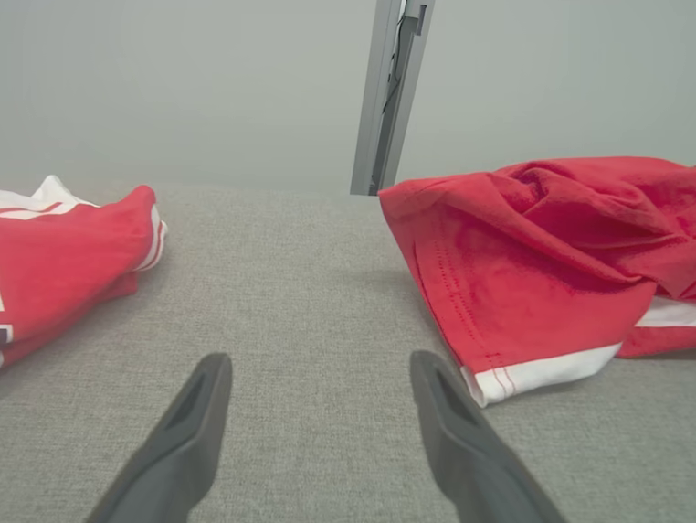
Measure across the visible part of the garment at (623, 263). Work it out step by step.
True size ≈ 11.4 cm
Opposite edges: (596, 158), (647, 354)
Size in pixels = √((647 - 596)² + (354 - 158)²) = 203 px
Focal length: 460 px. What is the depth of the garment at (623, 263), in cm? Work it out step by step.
Distance from the camera = focal length × true size / size in pixels = 460 × 11.4 / 203 = 25.8 cm
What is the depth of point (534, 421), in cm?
21.2
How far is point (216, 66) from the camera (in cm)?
59.5
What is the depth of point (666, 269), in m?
0.244
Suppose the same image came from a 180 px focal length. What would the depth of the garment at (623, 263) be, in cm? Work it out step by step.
Distance from the camera = focal length × true size / size in pixels = 180 × 11.4 / 203 = 10.1 cm
